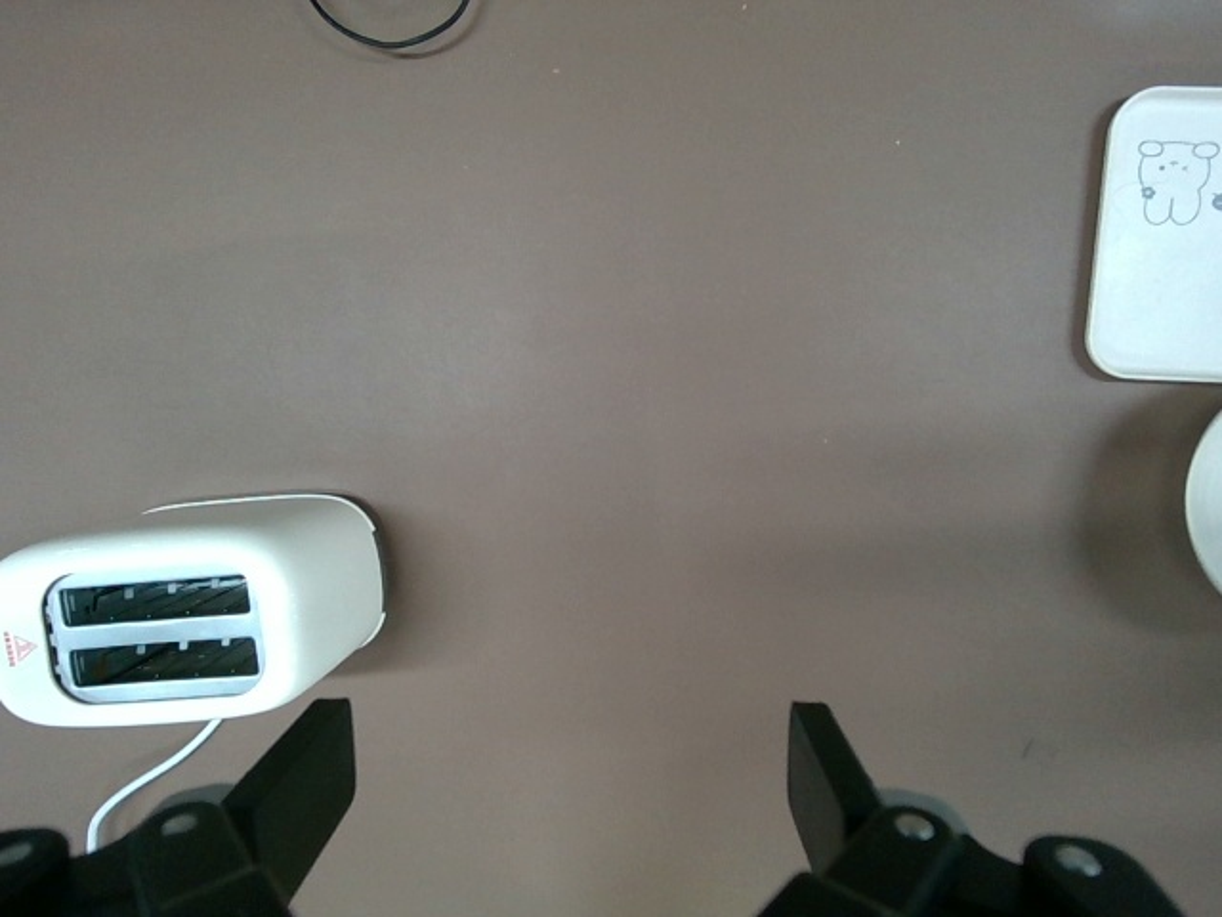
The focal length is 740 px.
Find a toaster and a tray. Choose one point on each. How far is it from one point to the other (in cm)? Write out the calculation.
Toaster: pixel (193, 612), depth ≈ 48.5 cm
Tray: pixel (1154, 247), depth ≈ 57.8 cm
Offset in the image plane ≈ 75.3 cm
Depth offset = 57.8 - 48.5 = 9.3 cm
Distance = √(offset in the image plane² + depth offset²) = √(75.3² + 9.3²) = 75.9 cm
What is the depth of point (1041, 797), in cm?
62.4
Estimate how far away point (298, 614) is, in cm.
48.7
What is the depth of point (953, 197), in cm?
58.3
